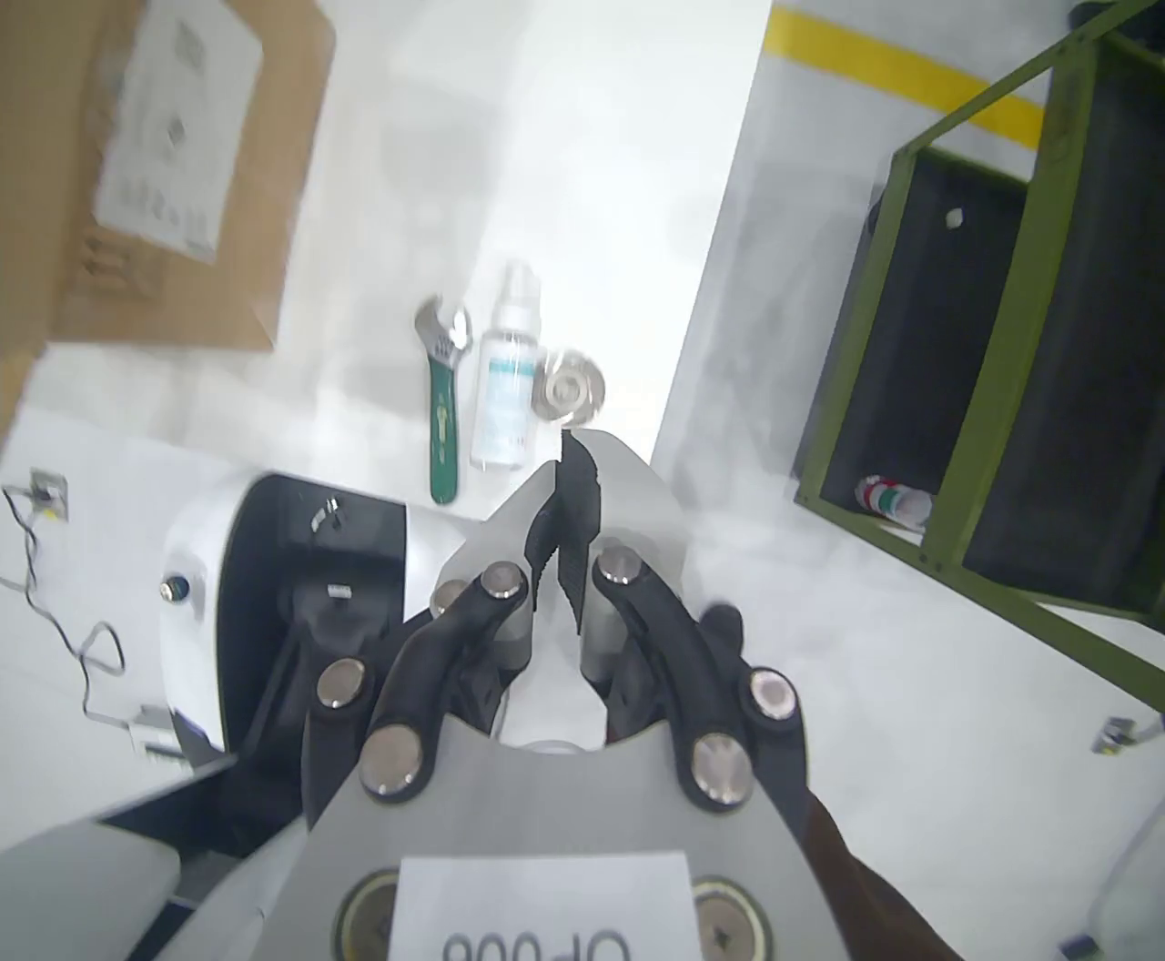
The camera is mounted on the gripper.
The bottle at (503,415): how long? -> 0.149m
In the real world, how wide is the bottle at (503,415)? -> 0.037m
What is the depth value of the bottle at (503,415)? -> 0.297m
